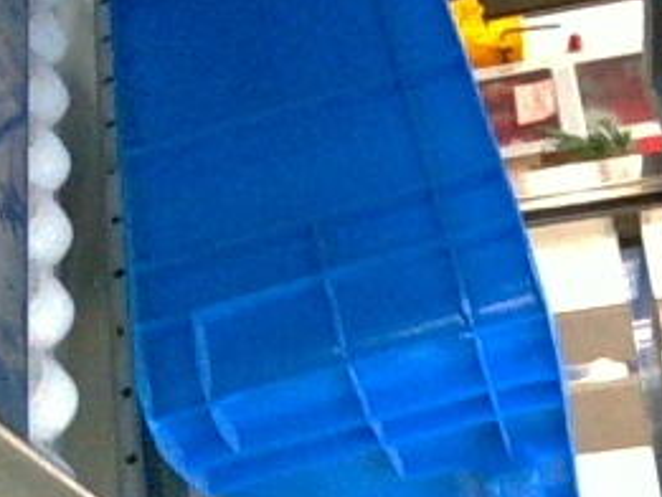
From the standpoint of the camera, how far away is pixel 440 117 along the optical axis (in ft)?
1.37

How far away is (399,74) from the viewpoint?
43.5cm

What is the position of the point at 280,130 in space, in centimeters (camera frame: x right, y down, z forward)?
(-2.0, -4.8, 43.5)

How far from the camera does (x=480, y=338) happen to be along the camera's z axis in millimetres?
394

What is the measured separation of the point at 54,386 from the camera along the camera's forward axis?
0.37m

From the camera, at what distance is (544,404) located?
425 mm

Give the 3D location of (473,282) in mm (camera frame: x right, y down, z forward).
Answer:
(54, 13, 382)

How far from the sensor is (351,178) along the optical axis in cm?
41.1

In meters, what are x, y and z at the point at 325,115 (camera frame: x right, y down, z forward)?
(-0.001, -0.054, 0.432)

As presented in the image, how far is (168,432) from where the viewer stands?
0.39 metres

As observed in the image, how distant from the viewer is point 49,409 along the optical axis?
1.181 ft

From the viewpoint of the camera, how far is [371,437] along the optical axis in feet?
1.42
